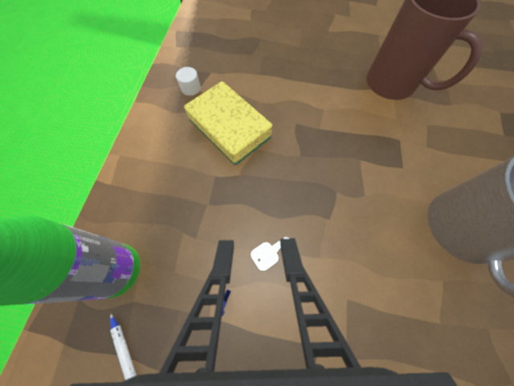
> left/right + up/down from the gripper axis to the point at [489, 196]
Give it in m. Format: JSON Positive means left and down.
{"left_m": -0.199, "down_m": -0.017}
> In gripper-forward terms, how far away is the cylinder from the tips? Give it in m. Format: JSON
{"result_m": 0.220}
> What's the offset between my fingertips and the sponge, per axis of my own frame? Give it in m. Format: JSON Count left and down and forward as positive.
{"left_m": 0.032, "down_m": -0.062, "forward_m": 0.164}
